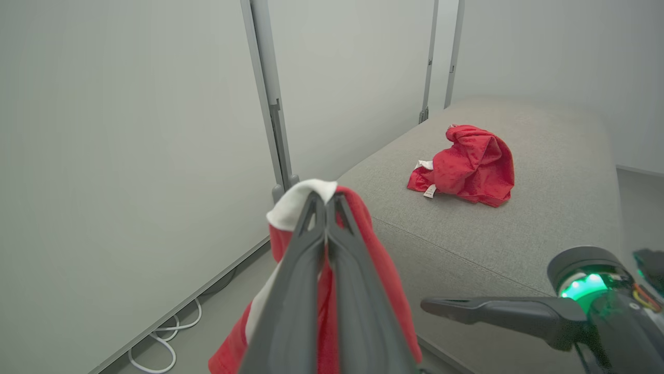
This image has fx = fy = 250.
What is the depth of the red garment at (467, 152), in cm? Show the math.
Actual size ≈ 13.1 cm
Edges: (458, 195), (473, 126)
Size in the image = √((473 - 458)² + (195 - 126)²) = 71 px
Depth = focal length × actual size / size in the image = 250 × 13.1 / 71 = 46.1 cm
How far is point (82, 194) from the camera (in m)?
0.446
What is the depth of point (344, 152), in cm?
108.0
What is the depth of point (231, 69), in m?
0.609
